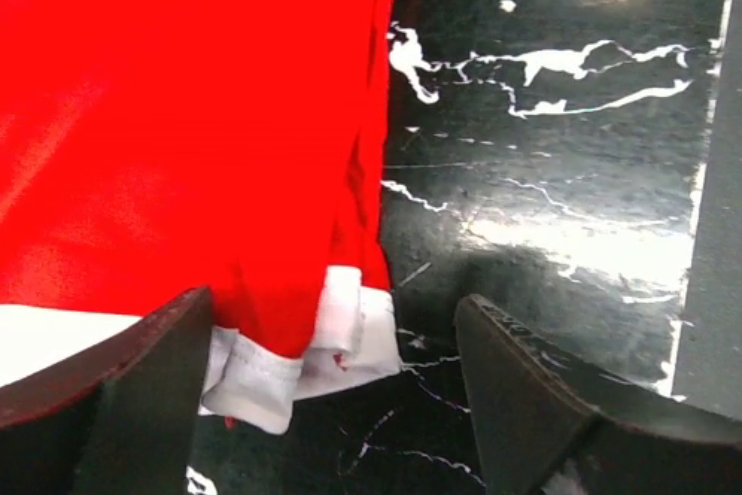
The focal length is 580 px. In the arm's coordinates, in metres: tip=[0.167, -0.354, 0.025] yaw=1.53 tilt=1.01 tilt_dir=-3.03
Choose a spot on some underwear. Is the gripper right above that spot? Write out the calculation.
Underwear: pixel (119, 97)
Where the gripper would land: (337, 311)
Gap right in the picture ≈ -0.059 m
Gap up in the picture ≈ 0.058 m
Picture right, in the arm's axes = (cos(yaw), sin(yaw)) = (cos(1.53), sin(1.53)) = (0.041, 0.999)
Picture up, in the arm's axes = (-sin(yaw), cos(yaw)) = (-0.999, 0.041)
Move = gap right * picture right + gap up * picture up = -0.059 * (0.041, 0.999) + 0.058 * (-0.999, 0.041) = (-0.060, -0.057) m
New position = tip + move = (0.167, -0.354) + (-0.060, -0.057) = (0.107, -0.411) m
Distance to move = sqrt((-0.060)^2 + (-0.057)^2) = 0.083 m
Lined up (within 0.02 m)? 0.083 >= 0.02, so no
